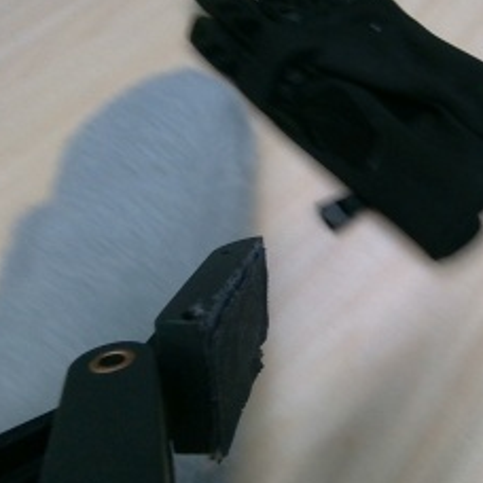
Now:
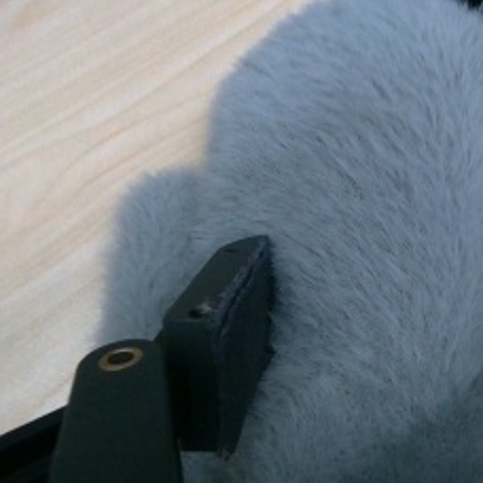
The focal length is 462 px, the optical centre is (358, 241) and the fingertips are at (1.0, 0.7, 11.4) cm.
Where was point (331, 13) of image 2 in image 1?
[137, 91]
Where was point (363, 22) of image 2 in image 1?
[154, 95]
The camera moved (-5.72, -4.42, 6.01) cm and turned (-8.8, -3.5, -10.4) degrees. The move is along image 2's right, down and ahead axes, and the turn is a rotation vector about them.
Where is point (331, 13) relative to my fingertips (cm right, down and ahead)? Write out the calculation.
Match in image 1: (137, 91)
Lens distortion: small
With the camera's turn undone = (137, 91) rotated by (8.8, 3.5, 10.4) degrees = (195, -24)
Parallax in x = 195 − 331 = -136 px
Pixels from centre = 195 − 358 = -163 px
Depth = (focal length × move right − pixels from centre × move ahead) ÷ parallax = (462 × (-5.72) − (-163) × 6.01) ÷ (-136) = (-2642.64 − (-979.63)) ÷ (-136) = -1663.01 ÷ (-136) = 12.2 cm
Right of the camera = (x − centre x) × depth ÷ focal length = (331 − 358) × 12.2 ÷ 462 = -0.7 cm
Down from the camera = (y − centre y) × depth ÷ focal length = (13 − 241) × 12.2 ÷ 462 = -6.0 cm
Offset = (right, down, depth) − fingertips = (-0.7, -6.0, 12.2) − (1.0, 0.7, 11.4) = (-1.7, -6.7, 0.8) cm
Between the fingers? no
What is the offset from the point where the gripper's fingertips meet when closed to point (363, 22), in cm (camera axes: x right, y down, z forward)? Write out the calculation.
Match in image 1: (154, 95)
Lens distortion: small
With the camera's turn undone = (154, 95) rotated by (8.8, 3.5, 10.4) degrees = (211, -17)
Parallax in x = 211 − 363 = -152 px
Pixels from centre = 211 − 358 = -147 px
Depth = (focal length × move right − pixels from centre × move ahead) ÷ parallax = (462 × (-5.72) − (-147) × 6.01) ÷ (-152) = (-2642.64 − (-883.47)) ÷ (-152) = -1759.17 ÷ (-152) = 11.6 cm
Right of the camera = (x − centre x) × depth ÷ focal length = (363 − 358) × 11.6 ÷ 462 = 0.1 cm
Down from the camera = (y − centre y) × depth ÷ focal length = (22 − 241) × 11.6 ÷ 462 = -5.5 cm
Offset = (right, down, depth) − fingertips = (0.1, -5.5, 11.6) − (1.0, 0.7, 11.4) = (-0.9, -6.2, 0.2) cm
Between the fingers? no
